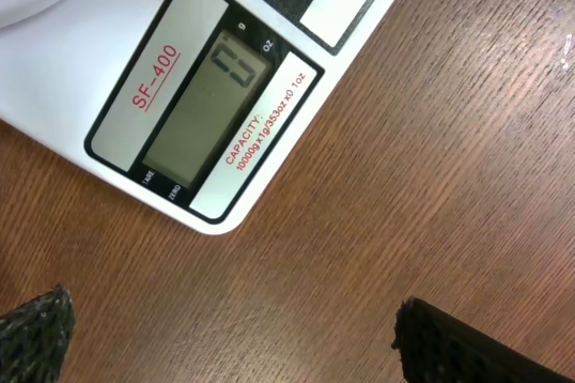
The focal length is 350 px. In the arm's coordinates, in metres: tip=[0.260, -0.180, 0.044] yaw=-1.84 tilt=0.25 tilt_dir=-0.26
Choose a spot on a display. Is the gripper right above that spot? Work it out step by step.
Display: pixel (230, 77)
Where the gripper would land: (239, 244)
Gap right in the image ≈ -0.004 m
Gap up in the image ≈ 0.066 m
Image right, in the arm's axes = (cos(yaw), sin(yaw)) = (cos(-1.84), sin(-1.84)) = (-0.266, -0.964)
Image up, in the arm's axes = (-sin(yaw), cos(yaw)) = (0.964, -0.266)
Move = gap right * image right + gap up * image up = -0.004 * (-0.266, -0.964) + 0.066 * (0.964, -0.266) = (0.065, -0.014) m
Target = tip + move = (0.260, -0.180) + (0.065, -0.014) = (0.325, -0.194) m
Length of the move = sqrt(0.065^2 + (-0.014)^2) = 0.066 m
Lined up (within 0.02 m)? 0.066 >= 0.02, so no
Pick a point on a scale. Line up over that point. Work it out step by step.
Scale: pixel (168, 89)
Where the gripper would land: (239, 244)
Gap right in the image ≈ -0.024 m
Gap up in the image ≈ 0.062 m
Image right, in the arm's axes = (cos(yaw), sin(yaw)) = (cos(-1.84), sin(-1.84)) = (-0.266, -0.964)
Image up, in the arm's axes = (-sin(yaw), cos(yaw)) = (0.964, -0.266)
Move = gap right * image right + gap up * image up = -0.024 * (-0.266, -0.964) + 0.062 * (0.964, -0.266) = (0.066, 0.007) m
Target = tip + move = (0.260, -0.180) + (0.066, 0.007) = (0.326, -0.173) m
Length of the move = sqrt(0.066^2 + 0.007^2) = 0.066 m
Lined up already (within 0.02 m)? 0.066 >= 0.02, so no
